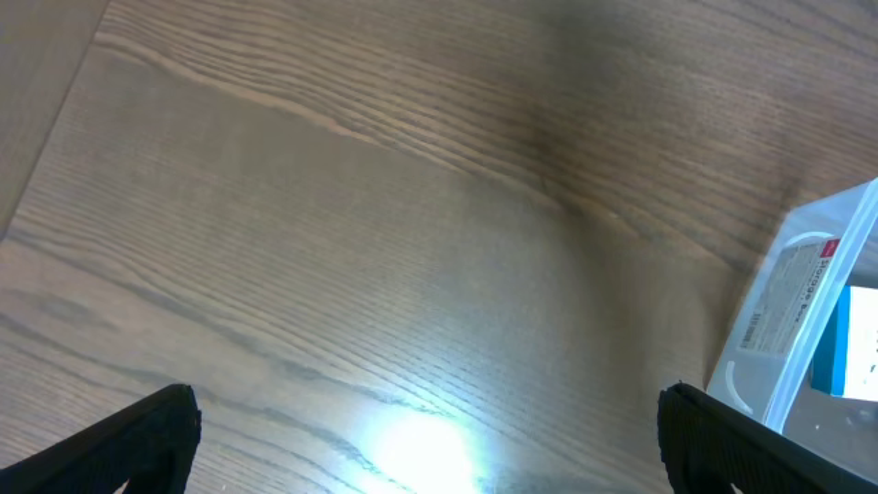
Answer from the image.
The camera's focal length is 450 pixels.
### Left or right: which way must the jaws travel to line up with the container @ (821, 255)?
right

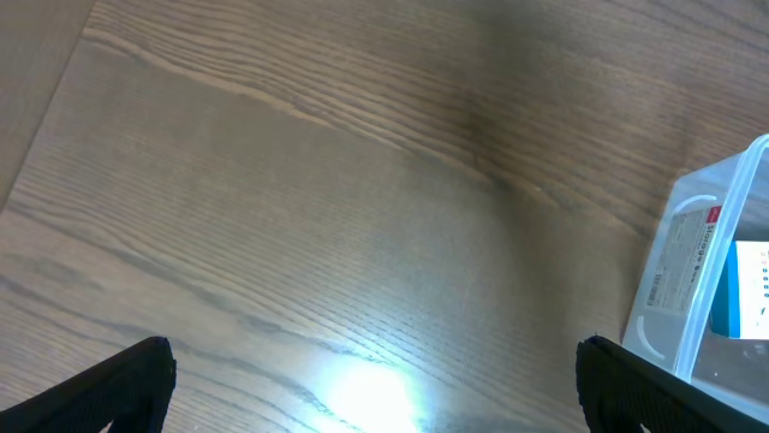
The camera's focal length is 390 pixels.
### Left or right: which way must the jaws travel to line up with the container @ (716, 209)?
right

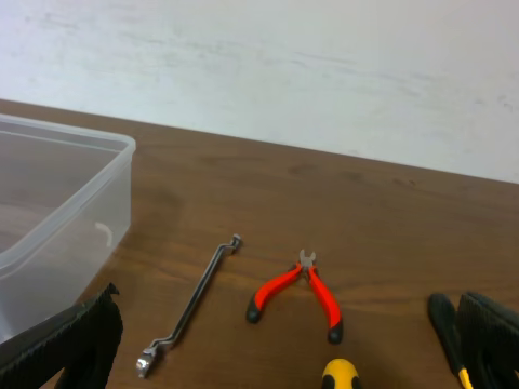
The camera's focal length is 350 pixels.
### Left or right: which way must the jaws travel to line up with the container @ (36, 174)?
left

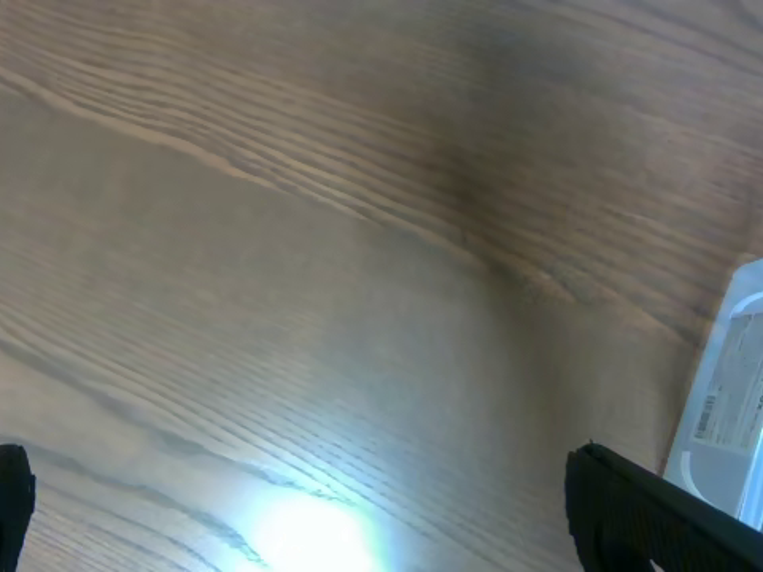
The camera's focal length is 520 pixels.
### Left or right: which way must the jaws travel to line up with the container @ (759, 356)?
right

